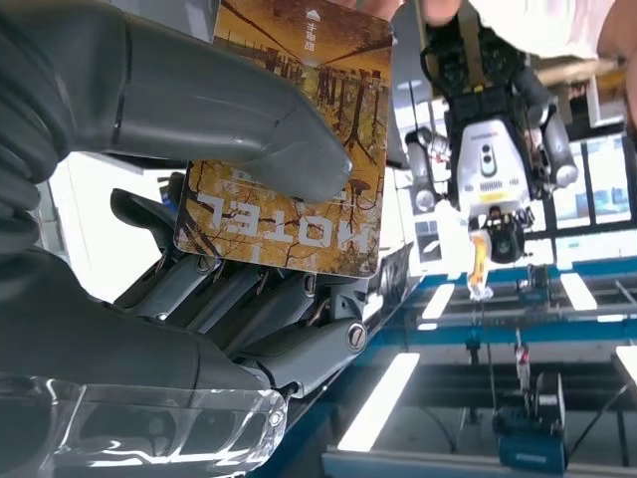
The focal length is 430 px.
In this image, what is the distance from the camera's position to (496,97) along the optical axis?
175.3cm

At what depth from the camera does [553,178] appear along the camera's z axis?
5.690 feet

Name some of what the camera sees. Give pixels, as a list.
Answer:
- room key [363,134]

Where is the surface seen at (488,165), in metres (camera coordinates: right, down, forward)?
(0.703, -0.303, 1.753)

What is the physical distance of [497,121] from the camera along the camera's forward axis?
1.702m

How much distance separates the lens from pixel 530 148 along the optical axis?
5.729 feet

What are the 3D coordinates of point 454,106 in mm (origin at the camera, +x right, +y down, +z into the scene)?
(588, -574, 1839)

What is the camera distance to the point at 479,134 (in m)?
1.733

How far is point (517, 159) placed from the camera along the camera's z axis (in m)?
1.716

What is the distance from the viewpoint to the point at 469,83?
185.5 centimetres

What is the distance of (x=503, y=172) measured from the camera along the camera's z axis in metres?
1.744

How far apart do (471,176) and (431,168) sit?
214 millimetres
